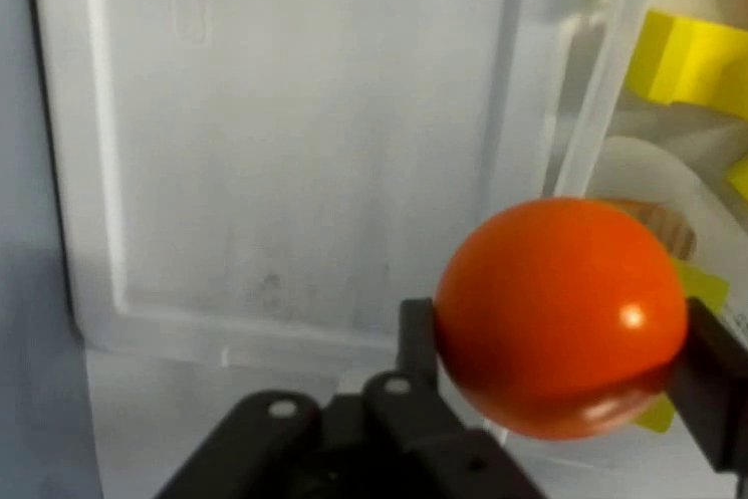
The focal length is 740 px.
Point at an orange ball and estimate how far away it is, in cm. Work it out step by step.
Position in the image: (562, 315)
Edges: (437, 329), (687, 309)
Size in pixels = √((687 - 437)² + (329 - 309)²) = 251 px
True size ≈ 5.0 cm
Depth = focal length × true size / size in pixels = 740 × 5.0 / 251 = 14.7 cm
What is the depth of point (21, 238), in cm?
30.6
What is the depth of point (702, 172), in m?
0.31
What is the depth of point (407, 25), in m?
0.29
